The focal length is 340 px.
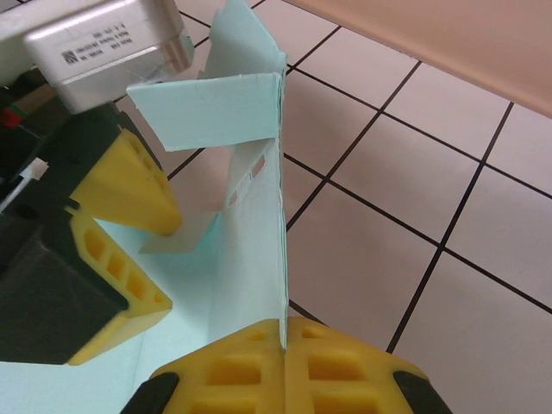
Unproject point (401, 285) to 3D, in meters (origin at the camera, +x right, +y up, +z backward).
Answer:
(0.086, -0.051, -0.233)

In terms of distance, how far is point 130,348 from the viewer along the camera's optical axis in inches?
7.90

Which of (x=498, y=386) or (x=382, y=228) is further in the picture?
(x=382, y=228)

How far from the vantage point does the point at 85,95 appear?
108 mm

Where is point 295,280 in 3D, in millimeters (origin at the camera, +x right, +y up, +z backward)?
(13, -48, -232)

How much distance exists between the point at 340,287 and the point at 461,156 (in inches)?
6.66

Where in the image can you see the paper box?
[254, 224]

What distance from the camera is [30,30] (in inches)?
3.68

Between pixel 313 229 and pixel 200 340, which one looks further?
pixel 313 229

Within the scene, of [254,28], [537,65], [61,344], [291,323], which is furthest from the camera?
[537,65]

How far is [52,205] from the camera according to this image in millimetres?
109

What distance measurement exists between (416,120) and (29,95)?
29.6 centimetres

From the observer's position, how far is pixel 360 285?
0.231 meters

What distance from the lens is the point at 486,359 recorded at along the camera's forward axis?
21.1 centimetres

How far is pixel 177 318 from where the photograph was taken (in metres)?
0.208

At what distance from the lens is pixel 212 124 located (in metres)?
0.115

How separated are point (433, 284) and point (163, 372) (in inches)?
8.47
